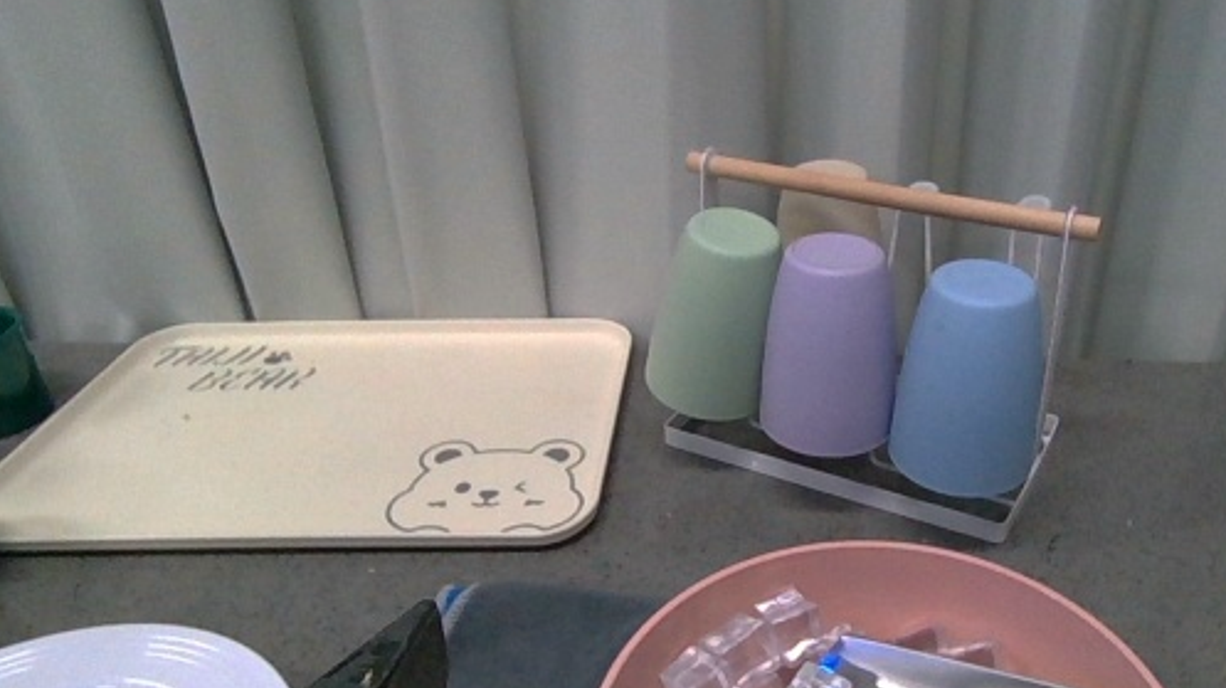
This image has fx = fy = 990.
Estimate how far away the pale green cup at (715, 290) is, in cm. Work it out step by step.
Physical size: about 12.3 cm
Edge pixels: (696, 418), (728, 209)
Size in pixels = sqrt((728 - 696)^2 + (418 - 209)^2) = 211 px
Depth = focal length * physical size / size in pixels = 990 * 12.3 / 211 = 57.7 cm
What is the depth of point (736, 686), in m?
0.375
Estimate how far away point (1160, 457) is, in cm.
64.4
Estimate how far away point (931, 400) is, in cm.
50.0
